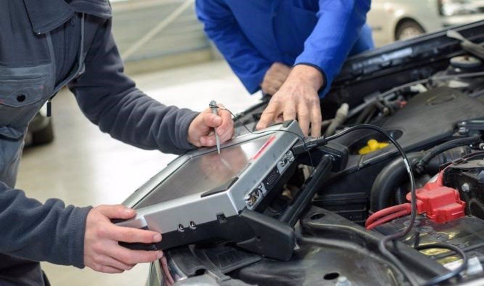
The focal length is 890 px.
1. I need the width of the red plastic connector.
0.10 m
2. How long is the silver diagnostic tablet at its longest point?
0.35 m
3. Tell which is farther away: the jacket sleeve at pixel (x=126, y=102) or the black rubber hose at pixel (x=399, y=171).
The jacket sleeve
